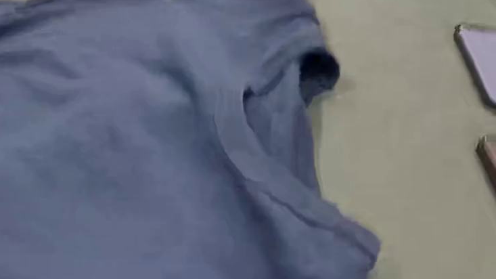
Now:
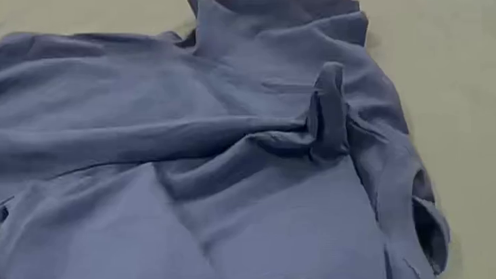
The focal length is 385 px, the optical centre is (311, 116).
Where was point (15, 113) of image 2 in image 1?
[52, 28]
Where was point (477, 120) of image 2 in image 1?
[375, 26]
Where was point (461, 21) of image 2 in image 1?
out of view
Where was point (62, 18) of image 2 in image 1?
out of view
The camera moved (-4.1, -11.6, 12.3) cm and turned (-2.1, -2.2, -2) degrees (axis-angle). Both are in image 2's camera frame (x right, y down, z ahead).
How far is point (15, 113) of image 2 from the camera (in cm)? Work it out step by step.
Same point in image 1: (52, 28)
Lens distortion: too large to triangulate
Depth ≈ 23.6 cm
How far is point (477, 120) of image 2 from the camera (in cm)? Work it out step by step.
Same point in image 1: (375, 26)
Lens distortion: too large to triangulate
Depth ≈ 28.8 cm
